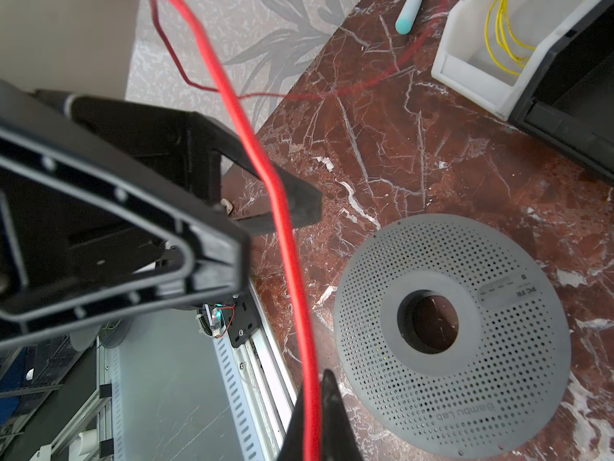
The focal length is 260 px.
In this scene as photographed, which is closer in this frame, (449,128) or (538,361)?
(538,361)

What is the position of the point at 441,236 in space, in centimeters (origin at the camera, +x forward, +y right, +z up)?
(25.2, 13.4, -0.5)

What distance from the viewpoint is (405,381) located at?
0.239 metres

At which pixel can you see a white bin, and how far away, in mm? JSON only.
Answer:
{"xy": [471, 80], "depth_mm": 303}

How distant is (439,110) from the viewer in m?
0.359

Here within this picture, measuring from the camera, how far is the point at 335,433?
0.064 metres

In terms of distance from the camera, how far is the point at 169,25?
18.60 inches

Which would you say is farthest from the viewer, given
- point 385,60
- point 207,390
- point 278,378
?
point 207,390

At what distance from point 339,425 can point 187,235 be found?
0.060 meters

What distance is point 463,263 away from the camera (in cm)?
23.5

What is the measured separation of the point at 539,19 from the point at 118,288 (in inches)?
18.94

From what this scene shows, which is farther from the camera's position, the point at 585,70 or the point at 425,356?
the point at 585,70

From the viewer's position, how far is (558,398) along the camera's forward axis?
179 millimetres

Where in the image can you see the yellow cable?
(505,46)

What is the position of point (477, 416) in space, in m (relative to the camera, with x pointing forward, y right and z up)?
(0.203, 0.138, -0.140)

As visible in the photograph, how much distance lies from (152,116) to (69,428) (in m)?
0.948

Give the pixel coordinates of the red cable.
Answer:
(291, 256)

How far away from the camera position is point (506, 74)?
12.27 inches

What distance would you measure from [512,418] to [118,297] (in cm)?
26.7

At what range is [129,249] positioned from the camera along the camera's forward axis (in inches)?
4.58
